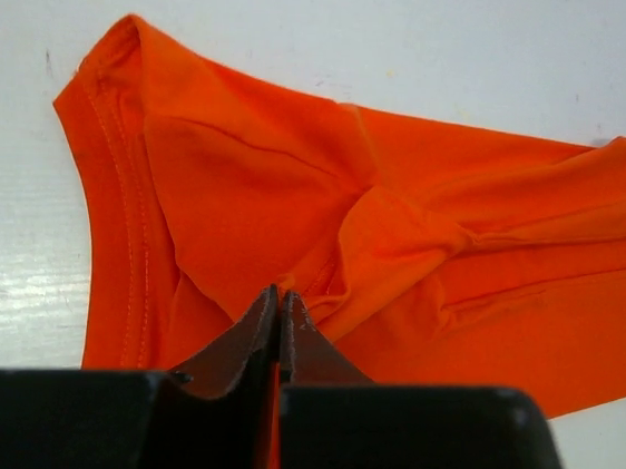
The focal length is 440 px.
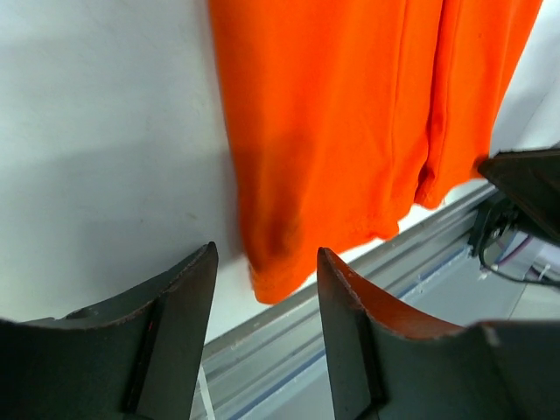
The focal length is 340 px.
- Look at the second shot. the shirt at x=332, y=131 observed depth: 16.3 cm
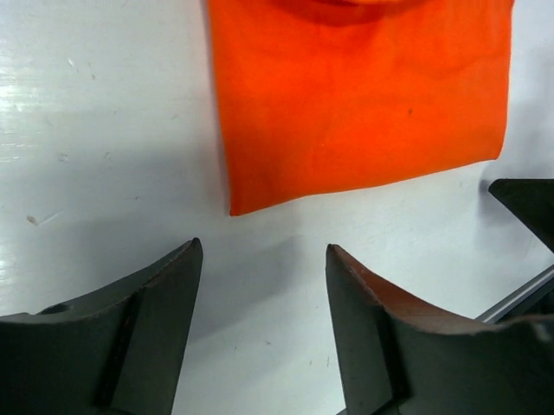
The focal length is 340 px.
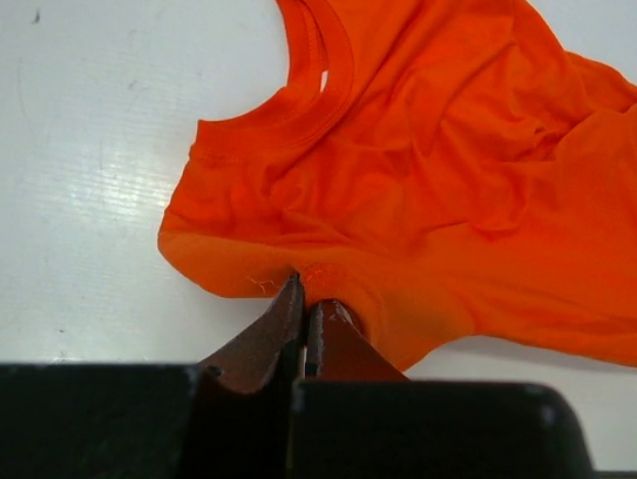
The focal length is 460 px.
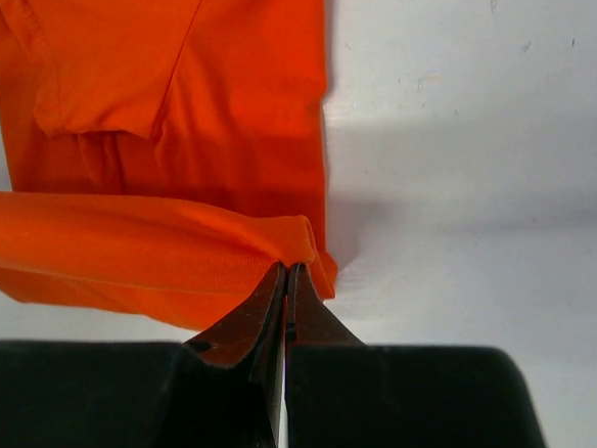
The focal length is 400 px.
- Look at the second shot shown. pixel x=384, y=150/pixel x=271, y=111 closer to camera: Pixel x=271, y=111
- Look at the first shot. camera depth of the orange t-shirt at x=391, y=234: 28.0 cm
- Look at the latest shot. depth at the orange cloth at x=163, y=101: 23.0 cm
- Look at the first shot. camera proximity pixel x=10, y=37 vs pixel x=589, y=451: Pixel x=10, y=37
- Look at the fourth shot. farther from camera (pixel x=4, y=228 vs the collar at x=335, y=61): The collar at x=335, y=61
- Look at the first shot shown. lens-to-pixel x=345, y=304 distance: 25.3 cm
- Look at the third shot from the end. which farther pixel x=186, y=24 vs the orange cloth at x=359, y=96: The orange cloth at x=359, y=96
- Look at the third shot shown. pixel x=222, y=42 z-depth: 14.4 cm
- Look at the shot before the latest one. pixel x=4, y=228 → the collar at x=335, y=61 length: 27.1 cm
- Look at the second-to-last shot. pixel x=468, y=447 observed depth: 3.1 cm
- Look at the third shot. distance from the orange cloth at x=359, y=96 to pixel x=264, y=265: 10.6 cm
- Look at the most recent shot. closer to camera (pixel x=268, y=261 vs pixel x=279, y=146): Pixel x=268, y=261
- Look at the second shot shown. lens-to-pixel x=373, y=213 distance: 20.5 cm
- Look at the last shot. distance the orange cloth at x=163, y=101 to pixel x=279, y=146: 7.2 cm
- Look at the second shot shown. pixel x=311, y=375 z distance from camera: 26.7 cm
